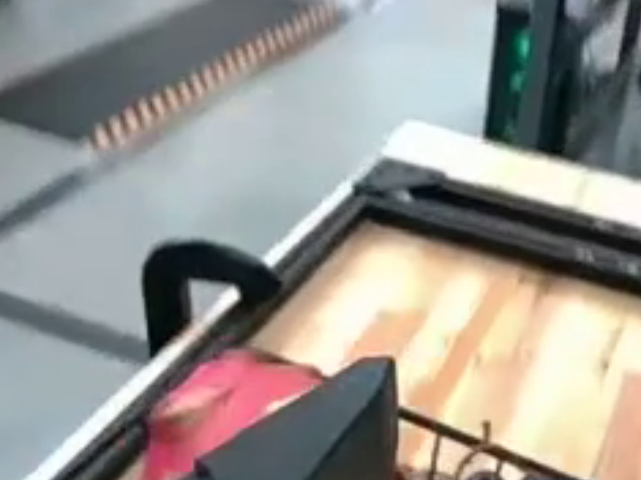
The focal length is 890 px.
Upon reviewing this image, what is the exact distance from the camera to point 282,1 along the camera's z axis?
3.581 meters

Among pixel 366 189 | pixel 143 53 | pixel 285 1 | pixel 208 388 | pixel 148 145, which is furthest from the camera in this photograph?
pixel 285 1

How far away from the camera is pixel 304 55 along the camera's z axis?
10.378 ft

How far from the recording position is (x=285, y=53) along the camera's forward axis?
3197mm

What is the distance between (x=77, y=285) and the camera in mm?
2098

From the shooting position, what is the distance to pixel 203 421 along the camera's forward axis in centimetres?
33.6

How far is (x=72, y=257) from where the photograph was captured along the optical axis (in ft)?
7.183

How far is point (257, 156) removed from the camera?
2.570 meters

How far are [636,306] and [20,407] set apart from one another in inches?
55.51

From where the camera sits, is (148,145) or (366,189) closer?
(366,189)

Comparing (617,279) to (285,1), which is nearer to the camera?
(617,279)

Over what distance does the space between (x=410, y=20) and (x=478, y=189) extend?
9.254ft

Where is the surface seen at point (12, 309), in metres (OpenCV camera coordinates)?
(-0.625, 0.147, 2.037)

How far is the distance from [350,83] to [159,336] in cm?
240.3

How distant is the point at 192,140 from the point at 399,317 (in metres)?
2.091

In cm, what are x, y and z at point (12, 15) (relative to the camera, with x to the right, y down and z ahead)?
(-104.5, -78.8, 341.3)

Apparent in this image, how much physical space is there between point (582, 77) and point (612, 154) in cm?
22.1

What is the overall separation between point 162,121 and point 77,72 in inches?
17.81

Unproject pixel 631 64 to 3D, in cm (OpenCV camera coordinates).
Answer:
(92.1, -53.0, 252.1)

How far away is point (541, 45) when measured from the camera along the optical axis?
165.7 centimetres

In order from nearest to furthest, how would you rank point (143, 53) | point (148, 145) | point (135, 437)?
point (135, 437)
point (148, 145)
point (143, 53)

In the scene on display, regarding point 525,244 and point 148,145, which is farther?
point 148,145

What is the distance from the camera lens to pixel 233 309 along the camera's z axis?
0.625 meters
